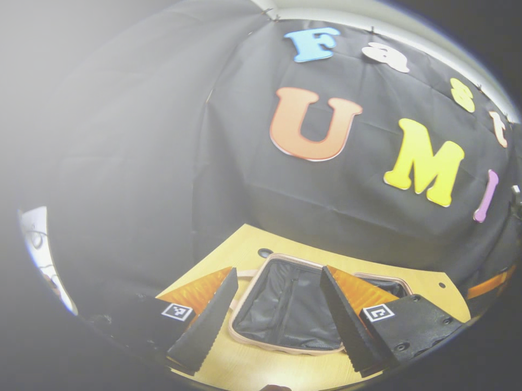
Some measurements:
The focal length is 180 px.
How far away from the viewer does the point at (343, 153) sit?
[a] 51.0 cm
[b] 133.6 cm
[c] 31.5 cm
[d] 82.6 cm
[a] 51.0 cm
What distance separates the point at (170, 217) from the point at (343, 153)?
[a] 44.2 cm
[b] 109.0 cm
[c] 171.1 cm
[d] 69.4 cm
[d] 69.4 cm
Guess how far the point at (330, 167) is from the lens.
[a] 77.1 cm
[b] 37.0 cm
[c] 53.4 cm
[c] 53.4 cm
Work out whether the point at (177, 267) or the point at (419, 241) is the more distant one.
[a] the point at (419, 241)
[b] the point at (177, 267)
[b] the point at (177, 267)
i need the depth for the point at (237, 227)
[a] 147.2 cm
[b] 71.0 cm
[b] 71.0 cm
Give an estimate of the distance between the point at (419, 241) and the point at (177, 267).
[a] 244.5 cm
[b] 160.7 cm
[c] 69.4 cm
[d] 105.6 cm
[d] 105.6 cm
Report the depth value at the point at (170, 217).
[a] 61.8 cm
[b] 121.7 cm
[a] 61.8 cm
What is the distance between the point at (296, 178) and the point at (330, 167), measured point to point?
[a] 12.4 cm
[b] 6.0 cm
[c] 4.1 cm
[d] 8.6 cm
[a] 12.4 cm
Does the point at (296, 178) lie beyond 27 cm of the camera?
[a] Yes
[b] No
[a] Yes
